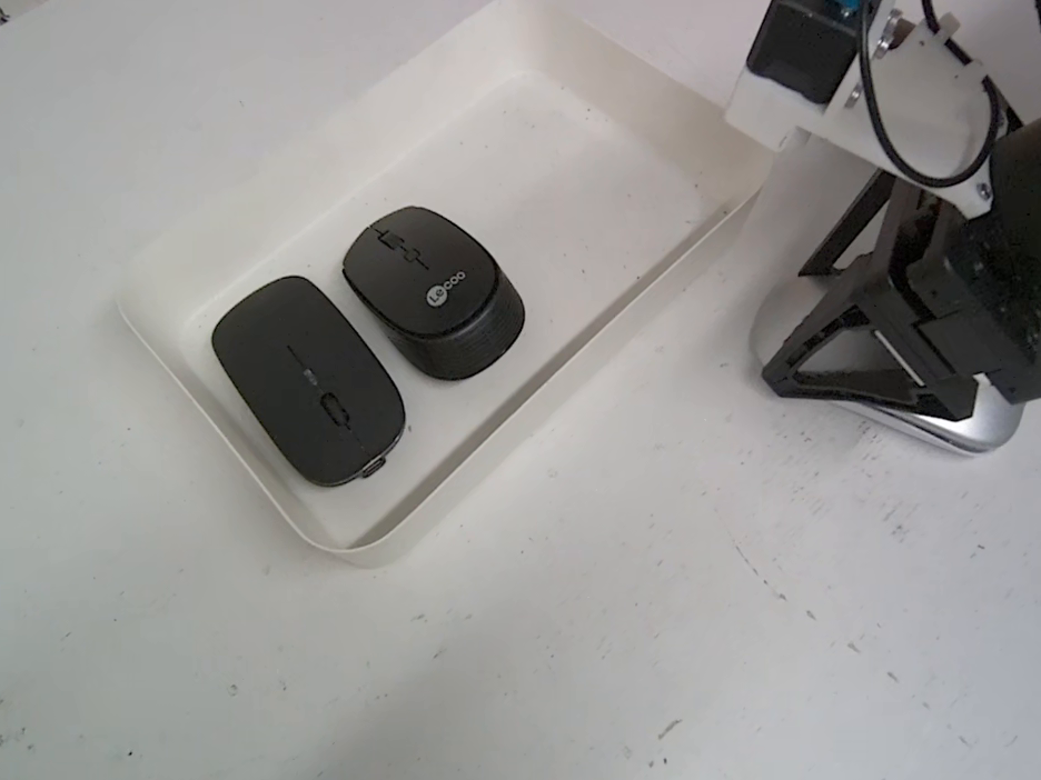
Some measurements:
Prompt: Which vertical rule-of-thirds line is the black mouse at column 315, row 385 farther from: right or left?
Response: right

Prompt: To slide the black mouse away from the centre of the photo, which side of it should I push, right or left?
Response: right

